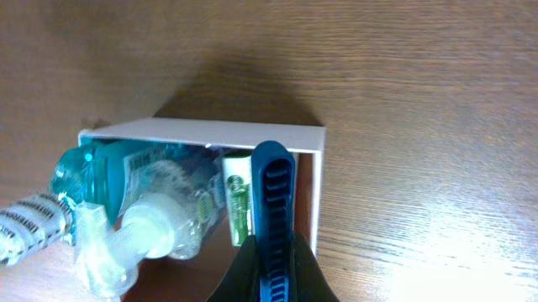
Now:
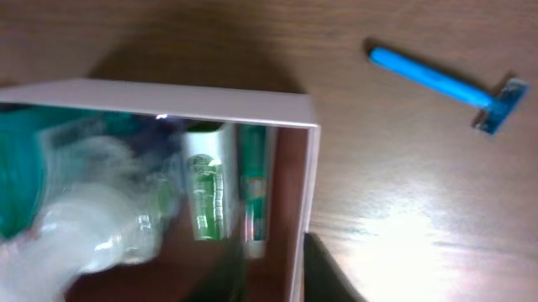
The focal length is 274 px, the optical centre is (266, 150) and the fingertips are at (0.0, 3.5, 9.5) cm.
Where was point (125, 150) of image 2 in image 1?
[179, 170]
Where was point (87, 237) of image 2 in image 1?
[152, 231]
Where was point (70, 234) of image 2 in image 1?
[141, 227]
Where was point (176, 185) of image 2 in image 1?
[215, 199]
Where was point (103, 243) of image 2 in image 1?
[163, 237]
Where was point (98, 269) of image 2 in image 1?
[158, 257]
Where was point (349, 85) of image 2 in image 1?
[359, 117]
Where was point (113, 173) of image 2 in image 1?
[171, 186]
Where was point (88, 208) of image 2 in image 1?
[154, 210]
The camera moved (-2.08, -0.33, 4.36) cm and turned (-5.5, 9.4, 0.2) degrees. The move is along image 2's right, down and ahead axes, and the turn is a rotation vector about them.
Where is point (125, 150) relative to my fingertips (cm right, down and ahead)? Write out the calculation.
In image 1: (179, 170)
Lens distortion: small
Without the rotation = (179, 170) rotated by (5.5, -9.4, -0.2) degrees = (127, 144)
Disparity in y = 144 - 150 = -6 px, too small to triangulate
Estimated depth: about 14.3 cm
Right of the camera = (x - centre x) * depth / focal length = (125 - 266) * 14.3 / 274 = -7.4 cm
Down from the camera = (y - centre y) * depth / focal length = (150 - 150) * 14.3 / 274 = 0.0 cm
Offset = (right, down, depth) - fingertips = (-7.4, 0.0, 14.3) - (0.0, 3.5, 9.5) = (-7.4, -3.5, 4.8) cm
Would the fingertips close on that exact spot? no
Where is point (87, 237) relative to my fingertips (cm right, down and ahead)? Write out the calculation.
In image 1: (152, 231)
Lens distortion: small
Without the rotation = (152, 231) rotated by (5.5, -9.4, -0.2) degrees = (99, 209)
Disparity in y = 209 - 237 = -28 px
Pixels from centre = 209 - 150 = 59 px
Depth = (focal length * move down - pixels from centre * move ahead) / disparity = (274 * (-0.33) - 59 * 4.36) / (-28) = (-90.42 - 257.24) / (-28) = -347.66 / (-28) = 12.4 cm
Right of the camera = (x - centre x) * depth / focal length = (87 - 266) * 12.4 / 274 = -8.1 cm
Down from the camera = (y - centre y) * depth / focal length = (237 - 150) * 12.4 / 274 = 3.9 cm
Offset = (right, down, depth) - fingertips = (-8.1, 3.9, 12.4) - (0.0, 3.5, 9.5) = (-8.1, 0.4, 2.9) cm
Would the fingertips close on that exact spot? no
